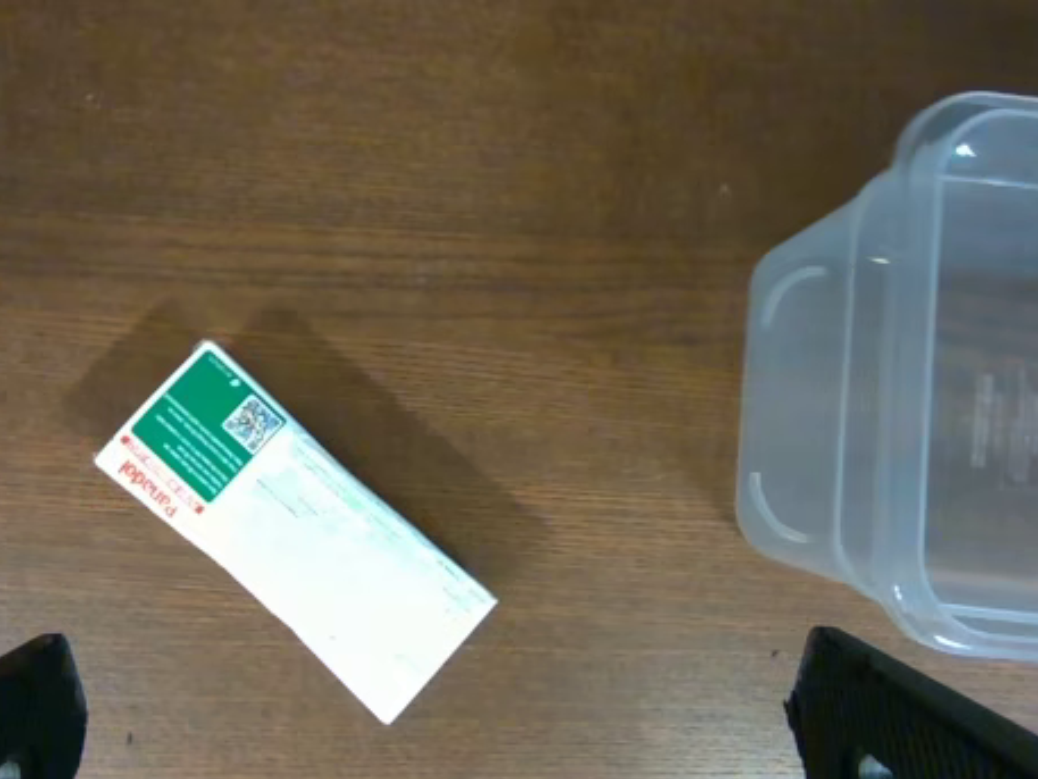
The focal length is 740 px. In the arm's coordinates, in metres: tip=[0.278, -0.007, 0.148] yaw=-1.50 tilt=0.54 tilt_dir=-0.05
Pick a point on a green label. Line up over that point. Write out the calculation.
Green label: at (212, 421)
Going straight down, the gripper lands at: (410, 557)
Offset right in the picture ≈ -0.060 m
Offset up in the picture ≈ 0.040 m
Picture right, in the arm's axes = (cos(yaw), sin(yaw)) = (cos(-1.50), sin(-1.50)) = (0.071, -0.997)
Picture up, in the arm's axes = (-sin(yaw), cos(yaw)) = (0.997, 0.071)
Move = offset right × picture right + offset up × picture up = -0.060 × (0.071, -0.997) + 0.040 × (0.997, 0.071) = (0.036, 0.063) m
New position = tip + move = (0.278, -0.007) + (0.036, 0.063) = (0.314, 0.056) m
Length of the move = √(0.036² + 0.063²) = 0.073 m
Lined up already (within 0.02 m)? 0.073 ≥ 0.02, so no
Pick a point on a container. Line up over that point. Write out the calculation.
Container: at (955, 475)
Going straight down, the gripper lands at: (410, 557)
Offset right in the picture ≈ 0.202 m
Offset up in the picture ≈ 0.026 m
Picture right, in the arm's axes = (cos(yaw), sin(yaw)) = (cos(-1.50), sin(-1.50)) = (0.071, -0.997)
Picture up, in the arm's axes = (-sin(yaw), cos(yaw)) = (0.997, 0.071)
Move = offset right × picture right + offset up × picture up = 0.202 × (0.071, -0.997) + 0.026 × (0.997, 0.071) = (0.040, -0.200) m
New position = tip + move = (0.278, -0.007) + (0.040, -0.200) = (0.318, -0.207) m
Length of the move = √(0.040² + (-0.200)²) = 0.204 m
Lined up already (within 0.02 m)? 0.204 ≥ 0.02, so no
